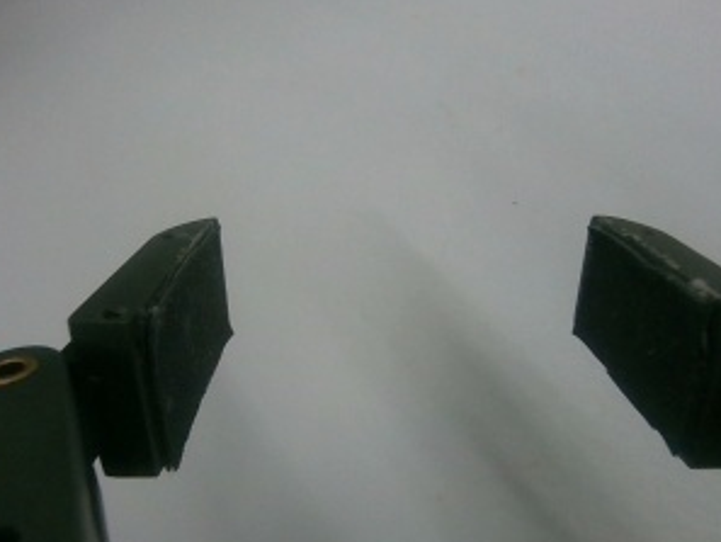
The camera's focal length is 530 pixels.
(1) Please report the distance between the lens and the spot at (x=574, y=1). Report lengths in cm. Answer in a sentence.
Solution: The spot at (x=574, y=1) appears at a camera distance of 21.1 cm.
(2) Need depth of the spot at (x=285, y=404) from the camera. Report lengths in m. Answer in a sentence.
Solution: The spot at (x=285, y=404) appears at a camera distance of 0.154 m.
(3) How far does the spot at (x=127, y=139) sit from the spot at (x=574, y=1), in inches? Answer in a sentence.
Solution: The segment joining the spot at (x=574, y=1) and the spot at (x=127, y=139) has a length of 7.6 in.
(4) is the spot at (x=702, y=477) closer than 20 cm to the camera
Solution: Yes
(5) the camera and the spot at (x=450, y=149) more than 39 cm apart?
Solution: No
